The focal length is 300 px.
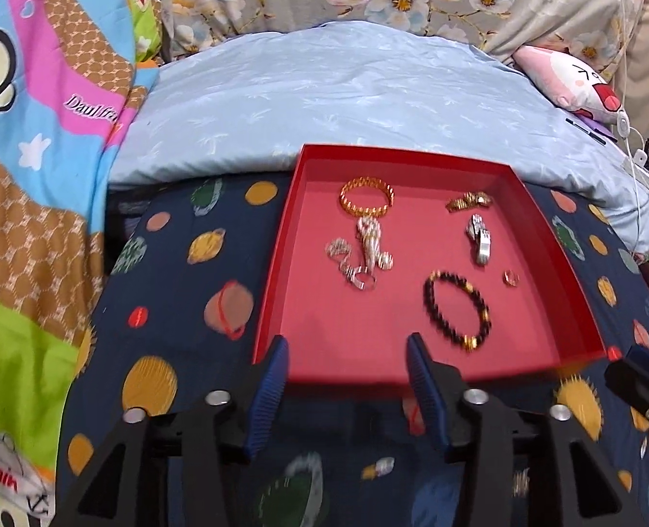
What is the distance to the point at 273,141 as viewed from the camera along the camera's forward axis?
32.3 cm

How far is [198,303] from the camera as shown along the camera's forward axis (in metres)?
0.230

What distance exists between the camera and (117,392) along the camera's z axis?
176 mm

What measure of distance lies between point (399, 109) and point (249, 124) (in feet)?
0.722

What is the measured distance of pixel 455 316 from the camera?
217 mm

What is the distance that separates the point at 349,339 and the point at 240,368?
0.081 meters

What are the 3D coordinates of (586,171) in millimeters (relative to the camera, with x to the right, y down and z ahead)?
(436, -156, 337)

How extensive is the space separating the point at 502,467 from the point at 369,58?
31.38 inches

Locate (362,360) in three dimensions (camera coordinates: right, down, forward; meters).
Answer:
(0.026, 0.068, 0.199)

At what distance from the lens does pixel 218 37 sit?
784 millimetres

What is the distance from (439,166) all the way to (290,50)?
25.53 inches

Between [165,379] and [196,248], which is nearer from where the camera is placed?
[165,379]

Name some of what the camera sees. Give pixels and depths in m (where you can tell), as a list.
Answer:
- planet-print bedspread [176,287]: 0.241 m
- pale blue quilt [346,94]: 0.429 m
- pink plush toy [573,79]

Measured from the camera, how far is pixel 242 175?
338mm

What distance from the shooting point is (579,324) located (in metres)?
0.167

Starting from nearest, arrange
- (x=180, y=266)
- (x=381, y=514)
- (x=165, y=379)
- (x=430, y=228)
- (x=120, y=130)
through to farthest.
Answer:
1. (x=381, y=514)
2. (x=165, y=379)
3. (x=180, y=266)
4. (x=430, y=228)
5. (x=120, y=130)

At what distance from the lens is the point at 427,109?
40.8 centimetres
